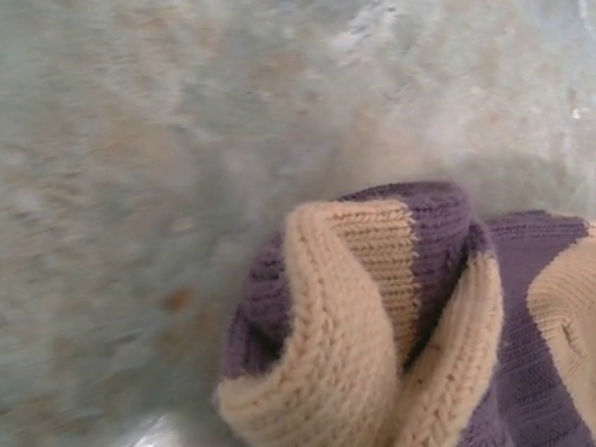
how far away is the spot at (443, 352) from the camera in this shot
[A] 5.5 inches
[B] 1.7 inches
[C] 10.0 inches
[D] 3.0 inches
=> [D] 3.0 inches
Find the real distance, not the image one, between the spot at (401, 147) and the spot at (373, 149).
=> 0.3 inches
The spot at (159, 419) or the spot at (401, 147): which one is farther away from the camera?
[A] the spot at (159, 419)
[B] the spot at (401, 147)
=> [B] the spot at (401, 147)
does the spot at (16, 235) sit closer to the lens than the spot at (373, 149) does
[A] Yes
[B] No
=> [A] Yes
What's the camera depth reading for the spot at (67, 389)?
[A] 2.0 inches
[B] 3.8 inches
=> [B] 3.8 inches
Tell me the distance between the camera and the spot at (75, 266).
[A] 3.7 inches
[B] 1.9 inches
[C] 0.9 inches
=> [A] 3.7 inches
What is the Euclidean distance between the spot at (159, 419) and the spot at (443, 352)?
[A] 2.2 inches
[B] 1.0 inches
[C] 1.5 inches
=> [A] 2.2 inches
